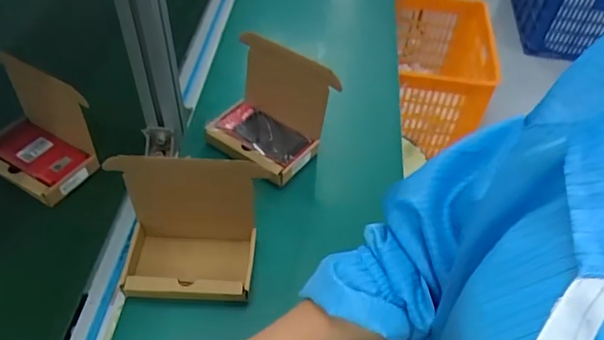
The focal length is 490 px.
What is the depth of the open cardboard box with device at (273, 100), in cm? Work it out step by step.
Endpoints: (318, 63), (270, 182)
Actual size ≈ 16.5 cm
Apparent size = √((318 − 270)² + (182 − 63)²) = 128 px
Distance from the camera = focal length × actual size ÷ apparent size = 490 × 16.5 ÷ 128 = 63.2 cm
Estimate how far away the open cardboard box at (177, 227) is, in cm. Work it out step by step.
Endpoints: (104, 169), (267, 170)
Actual size ≈ 16.7 cm
Apparent size = √((267 − 104)² + (170 − 169)²) = 163 px
Distance from the camera = focal length × actual size ÷ apparent size = 490 × 16.7 ÷ 163 = 50.2 cm
